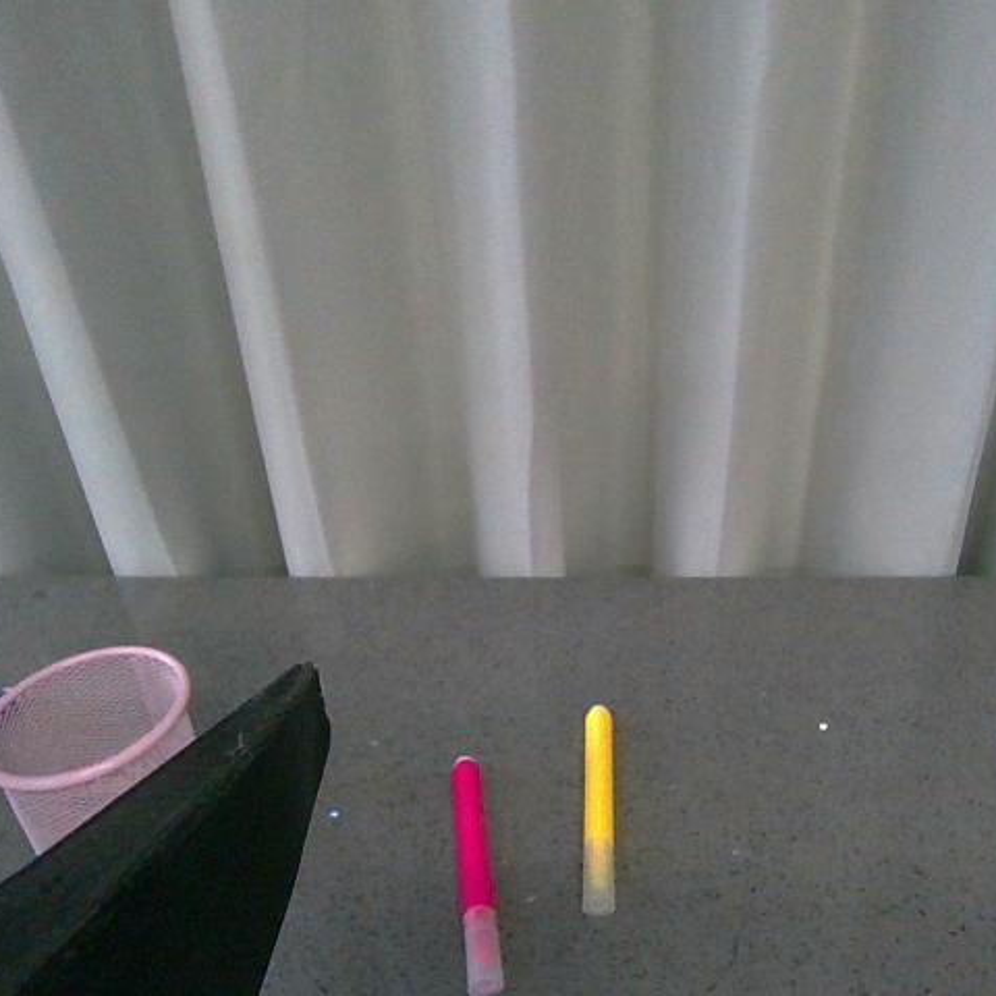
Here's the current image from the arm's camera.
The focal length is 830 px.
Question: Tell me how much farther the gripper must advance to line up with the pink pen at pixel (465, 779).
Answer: The pink pen at pixel (465, 779): 23.9 cm.

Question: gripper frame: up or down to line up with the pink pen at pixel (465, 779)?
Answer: The gripper should go down.

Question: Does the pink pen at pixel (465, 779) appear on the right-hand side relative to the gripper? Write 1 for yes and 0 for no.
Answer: 0

